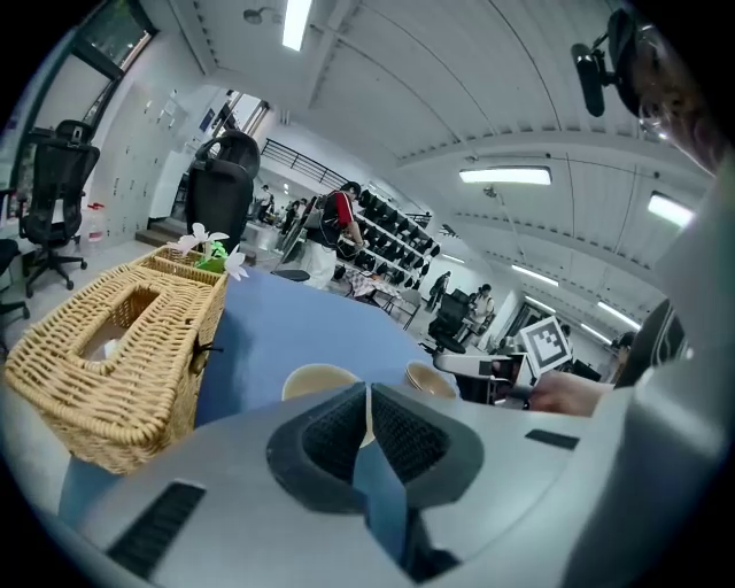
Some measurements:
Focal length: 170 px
- Work out how far the spot at pixel (280, 394) is from the spot at pixel (379, 409). I need it in cm. Reply in plain English.
- About 18.2 cm.
- How far is the spot at pixel (275, 342) from me, looking through this camera, in cm? Reply in plain English.
- Maybe 29.0 cm.
- Depth of the spot at pixel (446, 368) from the viewer, in cm? Reply in plain English.
- Approximately 22.9 cm.
- How far is it from the spot at pixel (500, 190) over to the spot at pixel (275, 342), in cm? Reply in plain English.
- The distance is about 339.7 cm.
- Roughly how far is the spot at pixel (446, 368) from the spot at pixel (428, 146) in the actual scene, in cm? Reply in plain English.
- Around 317.0 cm, point to point.
- Work out whether the spot at pixel (280, 394) or the spot at pixel (379, 409) is the more distant one. Reply in plain English.
- The spot at pixel (280, 394) is deeper.
